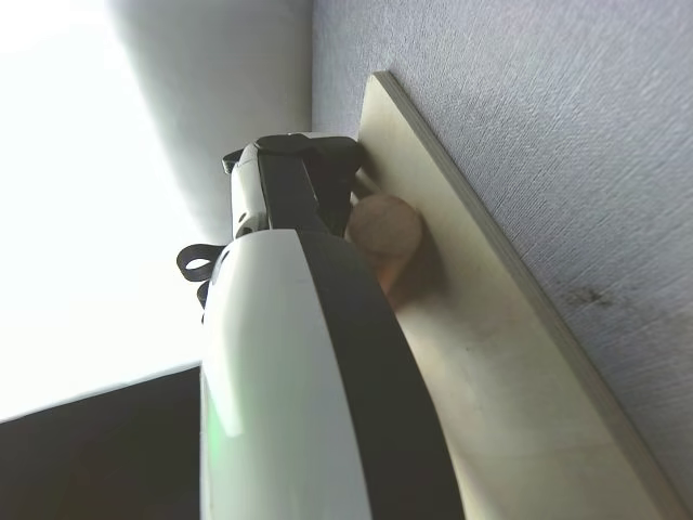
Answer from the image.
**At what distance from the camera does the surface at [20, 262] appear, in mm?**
273 millimetres.

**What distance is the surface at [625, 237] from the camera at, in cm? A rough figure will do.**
7 centimetres.

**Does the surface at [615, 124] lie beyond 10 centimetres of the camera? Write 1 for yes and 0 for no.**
0

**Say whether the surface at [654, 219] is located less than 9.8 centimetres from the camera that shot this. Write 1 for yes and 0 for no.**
1

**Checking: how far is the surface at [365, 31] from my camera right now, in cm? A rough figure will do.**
14 centimetres.

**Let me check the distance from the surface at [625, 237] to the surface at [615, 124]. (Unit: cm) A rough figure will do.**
2 centimetres.

